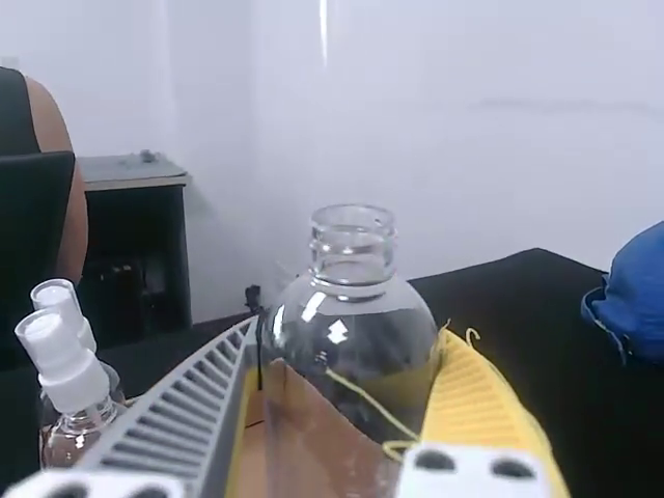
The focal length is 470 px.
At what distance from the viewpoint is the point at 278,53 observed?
1.265 metres

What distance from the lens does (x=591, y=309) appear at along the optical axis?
19.47 inches

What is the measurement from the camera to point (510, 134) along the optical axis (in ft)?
2.664

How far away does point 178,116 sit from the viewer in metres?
1.530

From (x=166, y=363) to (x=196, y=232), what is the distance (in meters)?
1.246

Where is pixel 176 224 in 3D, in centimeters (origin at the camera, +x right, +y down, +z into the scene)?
(-49.5, -6.3, 163.6)

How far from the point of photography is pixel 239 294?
1720 mm

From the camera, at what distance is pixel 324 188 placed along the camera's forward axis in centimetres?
123.1

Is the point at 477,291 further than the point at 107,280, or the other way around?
the point at 107,280

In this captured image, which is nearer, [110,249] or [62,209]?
[62,209]

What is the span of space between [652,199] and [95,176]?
4.608 ft

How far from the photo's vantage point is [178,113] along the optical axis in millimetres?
1527

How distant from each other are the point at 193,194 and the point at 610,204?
125.3 cm

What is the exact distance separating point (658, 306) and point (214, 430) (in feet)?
1.497

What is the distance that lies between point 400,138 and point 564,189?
35.6 cm

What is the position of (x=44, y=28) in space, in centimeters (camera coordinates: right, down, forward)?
(-81.2, -63.2, 138.9)

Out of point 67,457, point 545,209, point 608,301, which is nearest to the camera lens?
point 67,457

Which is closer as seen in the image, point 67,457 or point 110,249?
point 67,457

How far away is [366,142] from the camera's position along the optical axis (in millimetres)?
1080

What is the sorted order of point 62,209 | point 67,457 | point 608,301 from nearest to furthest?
1. point 67,457
2. point 608,301
3. point 62,209

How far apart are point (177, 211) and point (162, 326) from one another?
0.474 metres

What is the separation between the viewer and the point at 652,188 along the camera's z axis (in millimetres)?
654

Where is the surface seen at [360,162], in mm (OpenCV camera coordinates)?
(97, -189, 1106)
